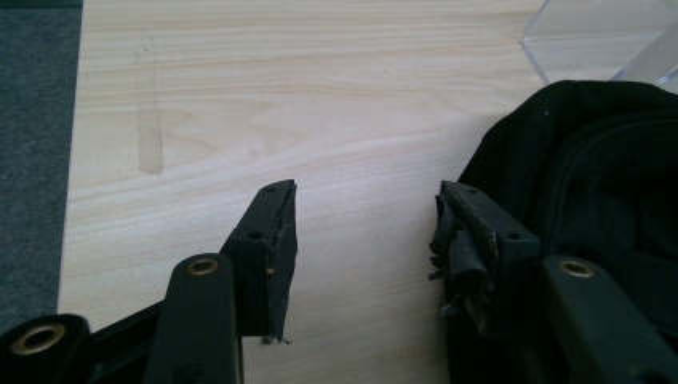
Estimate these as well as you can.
In this image, the depth of point <445, 47> is roughly 21.6 cm.
For point <144, 16> versus the cap at <590, 175>, the deeper object is point <144, 16>.
The distance between the lens and point <486, 274> is 7.5 cm.
Along the viewing axis, point <400, 224> lies beyond point <509, 256> by 8.5 cm.
